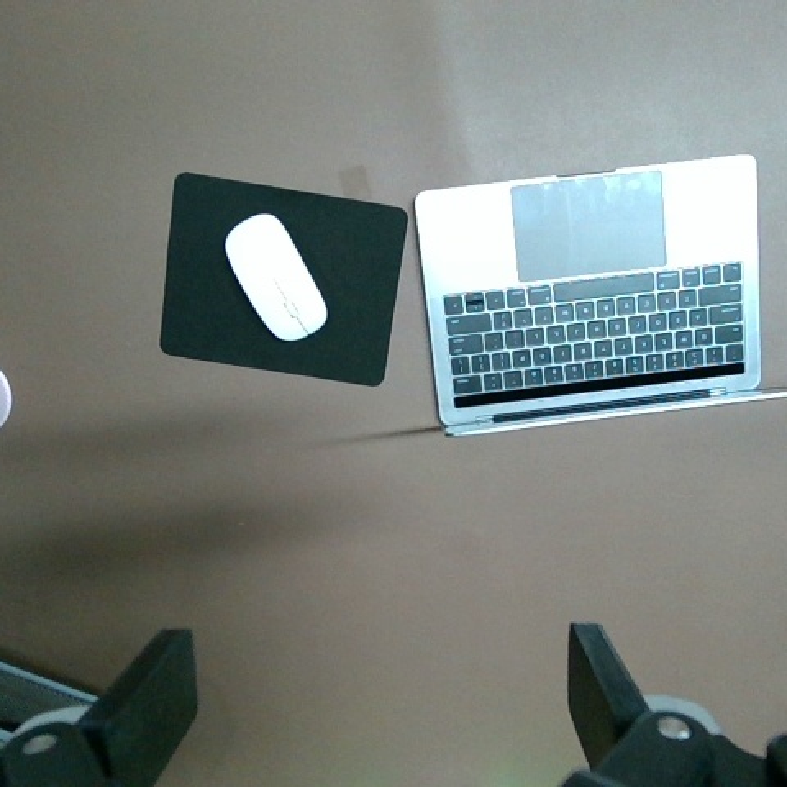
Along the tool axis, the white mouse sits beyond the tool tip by 39.5 cm.
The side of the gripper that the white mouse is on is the left.
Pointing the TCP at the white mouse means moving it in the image up.
